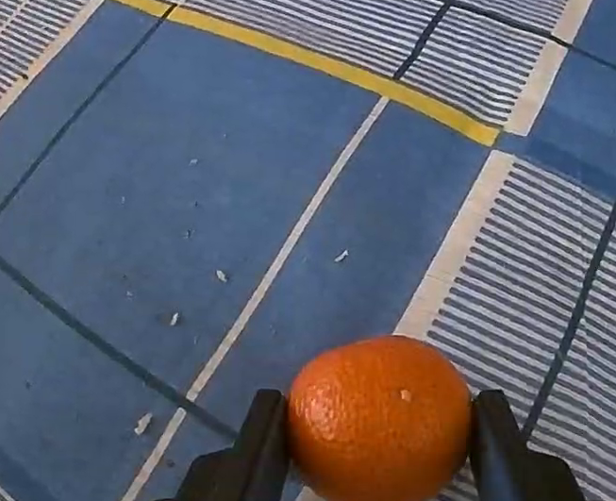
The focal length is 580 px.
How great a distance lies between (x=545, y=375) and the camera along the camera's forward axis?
0.130m

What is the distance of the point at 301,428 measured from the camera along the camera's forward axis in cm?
10.8

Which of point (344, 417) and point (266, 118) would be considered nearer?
point (344, 417)

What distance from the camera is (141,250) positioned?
0.161 metres

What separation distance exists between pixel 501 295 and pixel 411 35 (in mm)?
94

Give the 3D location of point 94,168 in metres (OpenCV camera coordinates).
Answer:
(-0.069, -0.026, 0.176)

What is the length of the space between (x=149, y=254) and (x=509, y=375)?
0.333ft

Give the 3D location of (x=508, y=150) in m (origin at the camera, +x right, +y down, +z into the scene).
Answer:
(0.057, -0.029, 0.158)

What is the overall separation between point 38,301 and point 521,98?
0.515 feet

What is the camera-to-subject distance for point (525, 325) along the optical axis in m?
0.136

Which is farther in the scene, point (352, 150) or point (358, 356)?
point (352, 150)

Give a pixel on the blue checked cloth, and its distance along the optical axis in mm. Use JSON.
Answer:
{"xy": [486, 43], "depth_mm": 175}

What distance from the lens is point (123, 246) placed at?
6.37 inches

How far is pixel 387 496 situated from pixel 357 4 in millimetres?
159

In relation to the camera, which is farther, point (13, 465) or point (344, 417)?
point (13, 465)

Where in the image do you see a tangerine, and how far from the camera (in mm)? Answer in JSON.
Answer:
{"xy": [379, 423], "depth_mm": 102}

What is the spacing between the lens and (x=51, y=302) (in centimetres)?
15.7

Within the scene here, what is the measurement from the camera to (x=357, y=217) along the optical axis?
15.6 centimetres

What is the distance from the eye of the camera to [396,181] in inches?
6.25
